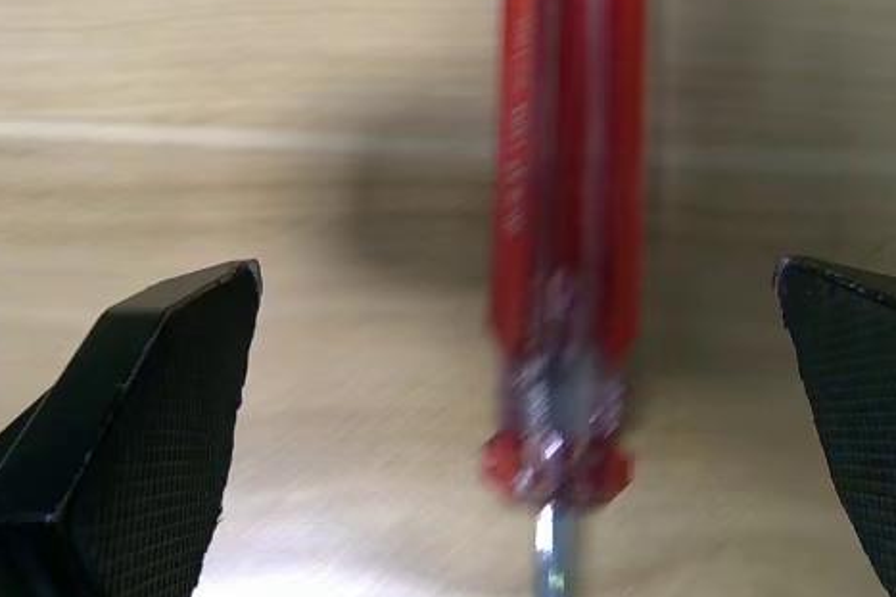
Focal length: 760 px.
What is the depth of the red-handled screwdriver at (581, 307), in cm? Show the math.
Real size ≈ 2.4 cm
Edge pixels: (491, 304), (637, 309)
Size in pixels = √((637 - 491)² + (309 - 304)²) = 146 px
Distance = focal length × real size / size in pixels = 760 × 2.4 / 146 = 12.5 cm
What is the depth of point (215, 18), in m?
0.14
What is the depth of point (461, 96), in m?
0.13
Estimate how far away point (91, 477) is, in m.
0.06
